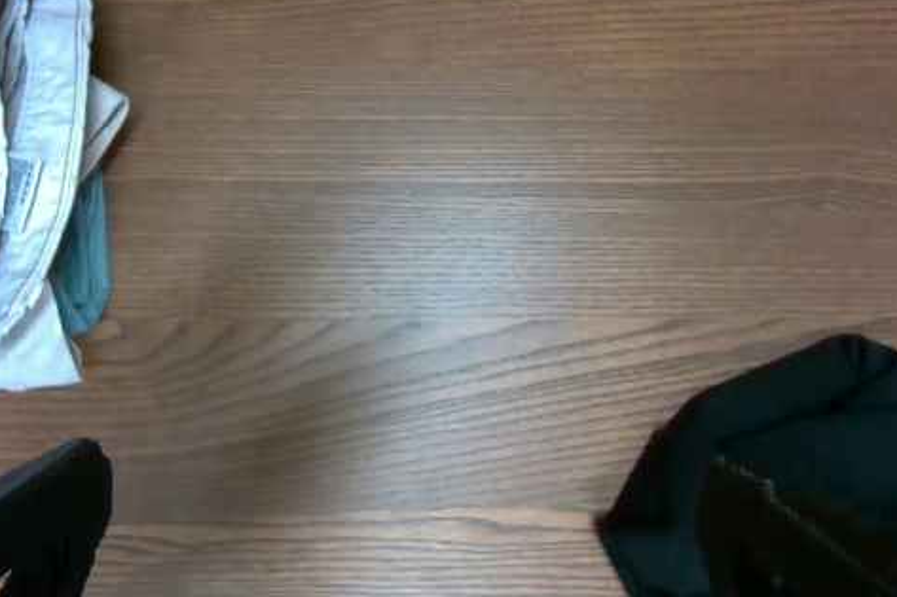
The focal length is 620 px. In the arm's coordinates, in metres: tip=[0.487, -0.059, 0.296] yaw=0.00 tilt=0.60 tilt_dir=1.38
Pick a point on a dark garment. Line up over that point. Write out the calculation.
Dark garment: pixel (829, 423)
Spot straight below the gripper: (343, 370)
Offset right in the image ≈ 0.329 m
Offset up in the image ≈ -0.034 m
Image right, in the arm's axes = (cos(yaw), sin(yaw)) = (cos(0.00), sin(0.00)) = (1.000, 0.000)
Image up, in the arm's axes = (-sin(yaw), cos(yaw)) = (0.000, 1.000)
Move = offset right × image right + offset up × image up = 0.329 × (1.000, 0.000) + (-0.034) × (0.000, 1.000) = (0.329, -0.034) m
Target = tip + move = (0.487, -0.059) + (0.329, -0.034) = (0.816, -0.093) m
Distance to move = √(0.329² + (-0.034)²) = 0.331 m
Already lined up (within 0.02 m)? 0.331 ≥ 0.02, so no
